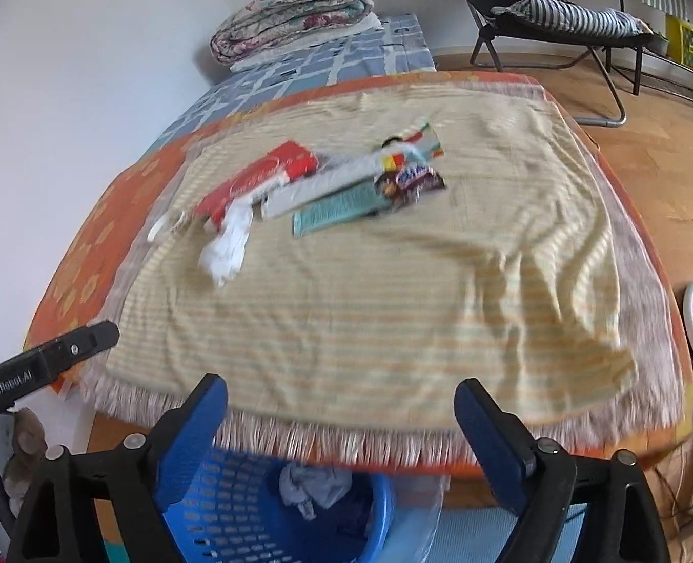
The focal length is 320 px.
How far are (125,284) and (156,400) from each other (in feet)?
0.672

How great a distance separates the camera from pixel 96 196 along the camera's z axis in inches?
29.47

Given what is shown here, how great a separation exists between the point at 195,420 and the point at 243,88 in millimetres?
1092

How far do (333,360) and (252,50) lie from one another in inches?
55.93

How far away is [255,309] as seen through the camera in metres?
0.269

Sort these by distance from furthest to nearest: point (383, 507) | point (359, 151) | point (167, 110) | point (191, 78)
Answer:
1. point (191, 78)
2. point (167, 110)
3. point (359, 151)
4. point (383, 507)

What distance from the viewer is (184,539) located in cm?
21.7

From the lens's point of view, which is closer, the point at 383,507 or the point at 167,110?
the point at 383,507

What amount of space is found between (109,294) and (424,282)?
0.428 meters

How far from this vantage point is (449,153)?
0.318 m

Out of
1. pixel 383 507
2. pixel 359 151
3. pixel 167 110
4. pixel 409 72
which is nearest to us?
pixel 383 507

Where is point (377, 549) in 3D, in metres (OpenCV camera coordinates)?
(0.026, 0.207, 0.178)

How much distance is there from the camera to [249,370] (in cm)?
23.8

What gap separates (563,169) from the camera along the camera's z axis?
0.874 feet

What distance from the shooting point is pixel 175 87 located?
3.357 ft

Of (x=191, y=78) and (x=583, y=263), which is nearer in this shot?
(x=583, y=263)

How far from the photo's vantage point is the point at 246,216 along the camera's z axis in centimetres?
30.5

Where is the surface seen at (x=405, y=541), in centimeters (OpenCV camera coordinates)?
(8.6, 36.3, 32.5)

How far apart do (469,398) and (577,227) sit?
0.230 m

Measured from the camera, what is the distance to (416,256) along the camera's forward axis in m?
0.252

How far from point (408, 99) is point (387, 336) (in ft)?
1.227

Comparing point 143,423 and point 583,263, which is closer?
point 583,263

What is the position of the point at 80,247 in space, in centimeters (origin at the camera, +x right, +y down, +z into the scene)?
(-67.2, -9.2, 58.6)
